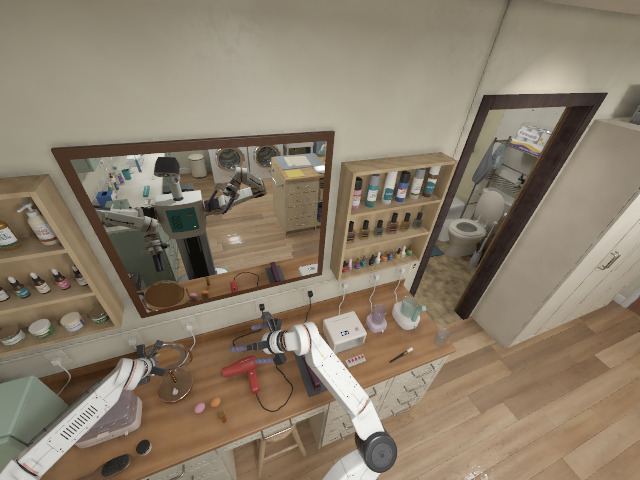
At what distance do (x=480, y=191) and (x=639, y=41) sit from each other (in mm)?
2395

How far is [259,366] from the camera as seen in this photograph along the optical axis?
1487 millimetres

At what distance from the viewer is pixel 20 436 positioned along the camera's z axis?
3.255 ft

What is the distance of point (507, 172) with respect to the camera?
3.392 metres

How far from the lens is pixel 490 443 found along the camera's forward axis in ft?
6.619

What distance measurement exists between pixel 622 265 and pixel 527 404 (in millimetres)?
1429

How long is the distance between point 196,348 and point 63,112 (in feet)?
4.004

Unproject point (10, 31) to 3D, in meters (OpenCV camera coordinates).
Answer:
(-0.746, -0.502, 0.674)

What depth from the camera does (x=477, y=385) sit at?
2.345 metres

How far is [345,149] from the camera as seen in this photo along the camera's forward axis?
3.947 ft

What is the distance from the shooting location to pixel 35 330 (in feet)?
3.513

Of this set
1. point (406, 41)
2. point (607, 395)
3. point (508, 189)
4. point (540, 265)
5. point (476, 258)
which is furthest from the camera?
point (476, 258)

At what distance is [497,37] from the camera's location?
114.4 centimetres

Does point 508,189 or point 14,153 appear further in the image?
point 508,189

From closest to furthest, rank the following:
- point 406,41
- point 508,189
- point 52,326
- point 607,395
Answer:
point 406,41
point 52,326
point 607,395
point 508,189

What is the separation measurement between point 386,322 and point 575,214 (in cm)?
150.5

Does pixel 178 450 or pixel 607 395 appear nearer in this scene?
pixel 178 450

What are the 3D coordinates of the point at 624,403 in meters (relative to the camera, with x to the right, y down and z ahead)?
(2.502, 1.344, 2.299)

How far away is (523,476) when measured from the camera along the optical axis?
6.159 ft

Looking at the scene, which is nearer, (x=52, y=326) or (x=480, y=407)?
(x=52, y=326)

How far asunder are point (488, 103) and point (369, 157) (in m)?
0.635

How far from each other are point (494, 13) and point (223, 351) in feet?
6.489

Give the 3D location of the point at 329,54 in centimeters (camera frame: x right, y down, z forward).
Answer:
(3.3, -63.7, 96.1)
